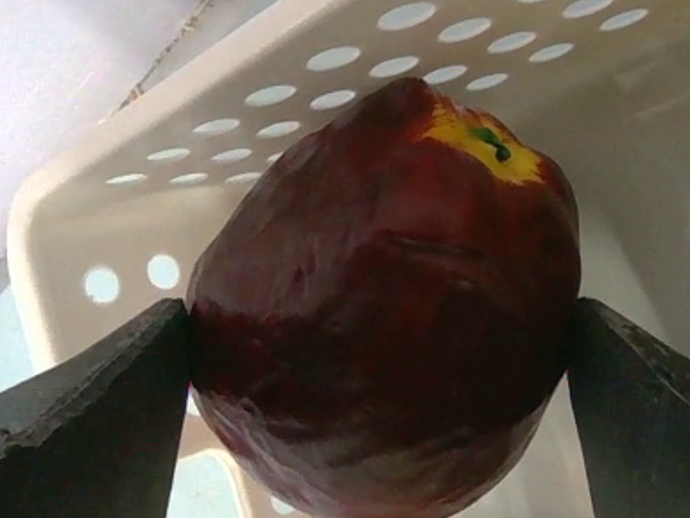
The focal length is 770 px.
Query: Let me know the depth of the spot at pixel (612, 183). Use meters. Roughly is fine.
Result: 0.16 meters
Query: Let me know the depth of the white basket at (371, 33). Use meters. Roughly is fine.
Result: 0.12 meters
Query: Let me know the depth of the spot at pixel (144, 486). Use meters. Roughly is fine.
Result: 0.12 meters
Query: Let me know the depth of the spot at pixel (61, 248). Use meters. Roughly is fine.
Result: 0.16 meters
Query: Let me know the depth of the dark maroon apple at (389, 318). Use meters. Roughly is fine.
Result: 0.11 meters
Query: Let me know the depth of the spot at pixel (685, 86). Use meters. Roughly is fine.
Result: 0.15 meters
